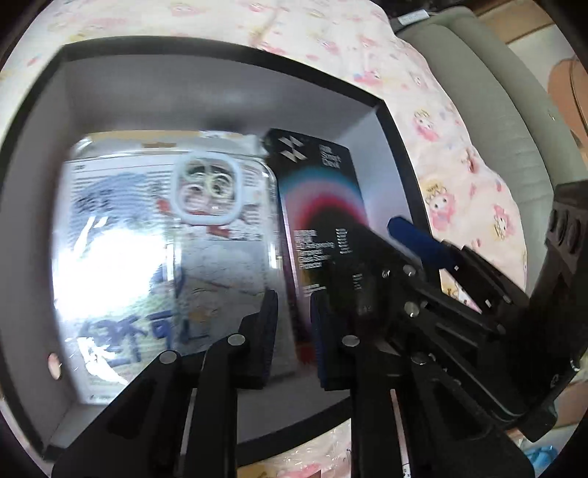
### Please verify whether the lens is less than 10 centimeters from pixel (393, 375).
yes

### Calculate the distance from pixel (286, 151) to pixel (246, 56). I need it in cm.
9 centimeters

### From where the camera stands, is pixel (308, 175) or pixel (246, 56) closer?
pixel (246, 56)

